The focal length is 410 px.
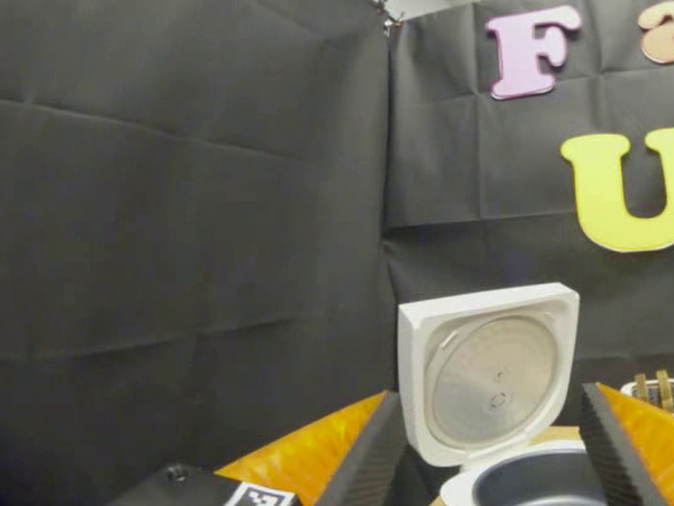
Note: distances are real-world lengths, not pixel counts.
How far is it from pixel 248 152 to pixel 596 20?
1015 millimetres

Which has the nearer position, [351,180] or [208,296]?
[208,296]

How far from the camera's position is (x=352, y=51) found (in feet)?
3.612

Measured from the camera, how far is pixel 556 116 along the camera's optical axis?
2.804 ft

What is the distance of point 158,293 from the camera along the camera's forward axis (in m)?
0.690

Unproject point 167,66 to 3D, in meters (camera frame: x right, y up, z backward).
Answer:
(-0.366, 0.380, -0.672)

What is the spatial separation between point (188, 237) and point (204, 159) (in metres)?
0.174

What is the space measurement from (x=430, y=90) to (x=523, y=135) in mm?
346

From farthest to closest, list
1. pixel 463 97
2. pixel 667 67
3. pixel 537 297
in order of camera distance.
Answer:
pixel 463 97
pixel 667 67
pixel 537 297

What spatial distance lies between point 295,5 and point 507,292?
993 mm

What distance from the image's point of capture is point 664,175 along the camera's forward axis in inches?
26.76

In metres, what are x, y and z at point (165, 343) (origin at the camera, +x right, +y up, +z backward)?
(-0.328, -0.185, -0.687)

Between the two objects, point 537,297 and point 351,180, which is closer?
point 537,297

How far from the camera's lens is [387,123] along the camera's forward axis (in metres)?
1.183

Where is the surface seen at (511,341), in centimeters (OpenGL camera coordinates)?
(20.0, -12.5, -44.1)

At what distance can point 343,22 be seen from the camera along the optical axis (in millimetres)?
1066

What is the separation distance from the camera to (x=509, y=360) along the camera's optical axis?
17.61 inches

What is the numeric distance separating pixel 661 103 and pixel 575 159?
29.2 cm

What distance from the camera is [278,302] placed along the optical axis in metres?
0.891

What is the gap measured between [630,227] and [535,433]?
23.51 inches

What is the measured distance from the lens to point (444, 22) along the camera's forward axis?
109.1cm

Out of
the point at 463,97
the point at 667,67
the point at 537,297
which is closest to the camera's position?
the point at 537,297

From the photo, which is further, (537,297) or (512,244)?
(512,244)
